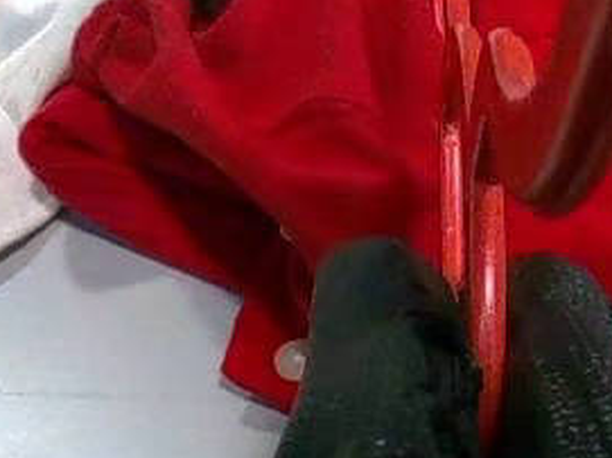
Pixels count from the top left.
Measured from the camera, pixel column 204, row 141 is 18.2 cm away.
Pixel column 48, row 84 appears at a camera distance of 23.9 cm.
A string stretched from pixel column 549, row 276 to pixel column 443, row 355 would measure 1.6 cm.
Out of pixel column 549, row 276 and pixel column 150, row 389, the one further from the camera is pixel column 150, row 389.
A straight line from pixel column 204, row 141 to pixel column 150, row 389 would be 5.7 cm long.
